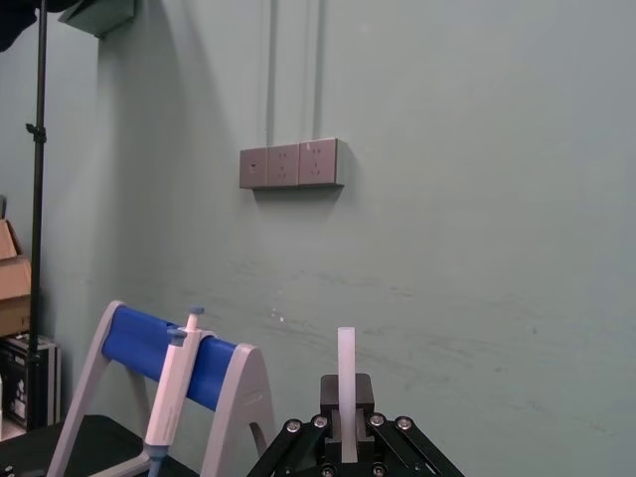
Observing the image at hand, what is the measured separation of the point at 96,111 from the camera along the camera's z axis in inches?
53.18

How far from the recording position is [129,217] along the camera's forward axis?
122.0 cm

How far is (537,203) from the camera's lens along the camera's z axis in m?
0.575

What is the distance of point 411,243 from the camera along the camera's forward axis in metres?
0.686

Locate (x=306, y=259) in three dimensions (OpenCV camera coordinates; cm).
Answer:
(-3.2, 3.1, 82.0)

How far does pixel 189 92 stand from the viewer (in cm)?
104.9

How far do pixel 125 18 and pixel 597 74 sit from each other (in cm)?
130.2

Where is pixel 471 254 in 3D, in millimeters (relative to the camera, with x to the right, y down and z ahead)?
(241, 16, 628)

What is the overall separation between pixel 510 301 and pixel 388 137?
348 millimetres

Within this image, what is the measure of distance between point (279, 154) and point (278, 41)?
0.270m

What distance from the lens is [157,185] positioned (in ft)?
3.717

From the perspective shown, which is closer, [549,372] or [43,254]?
[549,372]

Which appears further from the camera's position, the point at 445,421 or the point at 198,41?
the point at 198,41

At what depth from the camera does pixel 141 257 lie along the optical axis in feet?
3.875

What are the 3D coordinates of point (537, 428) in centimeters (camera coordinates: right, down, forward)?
(31.8, 27.2, 57.4)

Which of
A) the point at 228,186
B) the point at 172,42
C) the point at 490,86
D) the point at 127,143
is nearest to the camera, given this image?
the point at 490,86

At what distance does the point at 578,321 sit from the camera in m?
0.545

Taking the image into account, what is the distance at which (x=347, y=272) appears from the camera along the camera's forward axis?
0.763 m

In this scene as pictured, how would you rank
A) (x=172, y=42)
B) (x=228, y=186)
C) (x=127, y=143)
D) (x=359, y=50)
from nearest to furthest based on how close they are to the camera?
1. (x=359, y=50)
2. (x=228, y=186)
3. (x=172, y=42)
4. (x=127, y=143)

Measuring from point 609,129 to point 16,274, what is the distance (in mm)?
1857

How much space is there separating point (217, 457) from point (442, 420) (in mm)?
423

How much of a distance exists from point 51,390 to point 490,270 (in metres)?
1.569

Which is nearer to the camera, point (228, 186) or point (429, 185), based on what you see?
point (429, 185)
